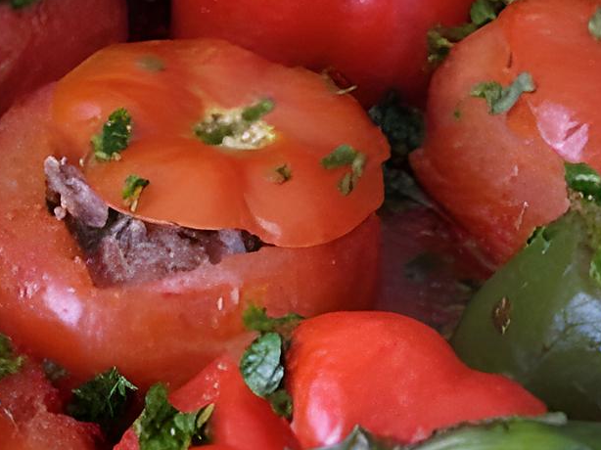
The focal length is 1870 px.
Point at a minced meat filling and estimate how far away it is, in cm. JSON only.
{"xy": [131, 235], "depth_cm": 35.3}
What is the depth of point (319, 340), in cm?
31.3
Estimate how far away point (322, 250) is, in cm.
35.0
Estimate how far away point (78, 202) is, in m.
0.356
